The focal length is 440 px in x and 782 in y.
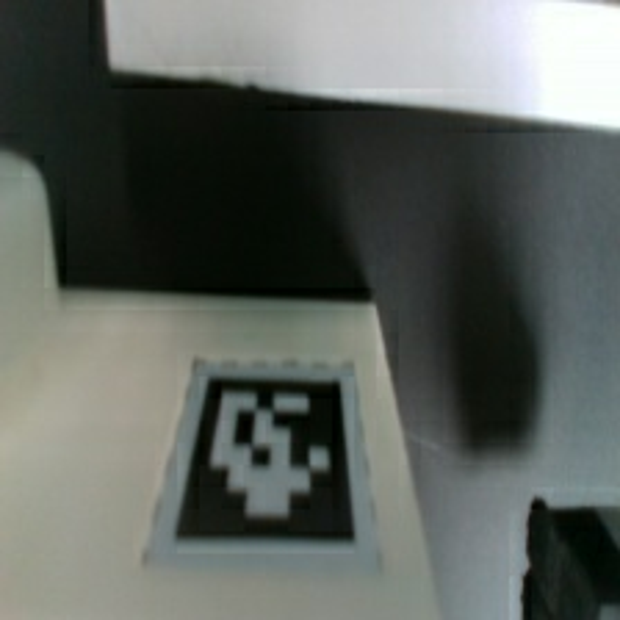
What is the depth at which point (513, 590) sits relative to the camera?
9.9 centimetres

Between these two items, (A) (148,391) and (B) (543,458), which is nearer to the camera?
(A) (148,391)

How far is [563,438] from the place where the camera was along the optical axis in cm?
9.1

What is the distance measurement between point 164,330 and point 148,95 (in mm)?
22

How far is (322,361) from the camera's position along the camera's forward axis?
70 mm

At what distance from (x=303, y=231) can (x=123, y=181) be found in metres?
0.032

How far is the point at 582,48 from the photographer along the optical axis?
7.3cm

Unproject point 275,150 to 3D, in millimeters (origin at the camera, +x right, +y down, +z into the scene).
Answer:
(-7, -15, 76)

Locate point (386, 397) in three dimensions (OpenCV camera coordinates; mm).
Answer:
(10, 7, 60)

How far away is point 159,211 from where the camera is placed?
0.078 m

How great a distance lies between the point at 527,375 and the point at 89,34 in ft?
0.283

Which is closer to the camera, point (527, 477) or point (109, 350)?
point (109, 350)

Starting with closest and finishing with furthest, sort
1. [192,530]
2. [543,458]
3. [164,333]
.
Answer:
[192,530], [164,333], [543,458]

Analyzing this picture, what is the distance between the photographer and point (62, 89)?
7.3cm

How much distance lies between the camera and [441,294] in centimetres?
8.2

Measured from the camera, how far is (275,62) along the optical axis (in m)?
0.072

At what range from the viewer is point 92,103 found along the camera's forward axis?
74mm

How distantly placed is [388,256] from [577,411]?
0.044 meters

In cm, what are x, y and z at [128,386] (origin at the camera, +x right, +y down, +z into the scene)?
(-2.7, 0.7, 6.4)

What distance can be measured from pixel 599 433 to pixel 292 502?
0.238 ft

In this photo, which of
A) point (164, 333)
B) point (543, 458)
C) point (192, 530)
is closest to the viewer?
point (192, 530)

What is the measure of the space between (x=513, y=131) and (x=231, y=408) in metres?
0.054

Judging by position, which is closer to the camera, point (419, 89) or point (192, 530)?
point (192, 530)
